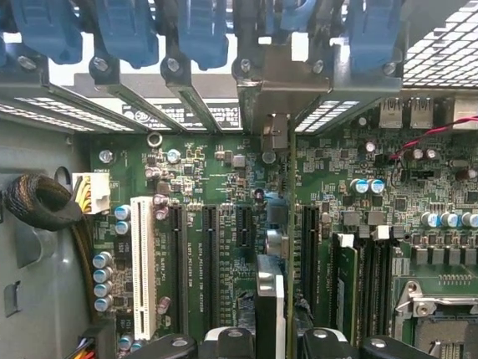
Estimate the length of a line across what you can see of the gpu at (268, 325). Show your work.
Real size ≈ 1.3 cm
Edges: (255, 326), (285, 325)
Apparent size = √((285 − 255)² + (326 − 325)²) = 30 px
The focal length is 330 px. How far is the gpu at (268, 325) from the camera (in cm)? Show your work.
Depth = focal length × real size ÷ apparent size = 330 × 1.3 ÷ 30 = 14.3 cm
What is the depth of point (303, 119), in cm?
14.4
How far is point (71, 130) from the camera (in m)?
0.181
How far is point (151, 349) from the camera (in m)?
0.094
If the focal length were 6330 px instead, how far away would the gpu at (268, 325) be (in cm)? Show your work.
Depth = focal length × real size ÷ apparent size = 6330 × 1.3 ÷ 30 = 274.3 cm
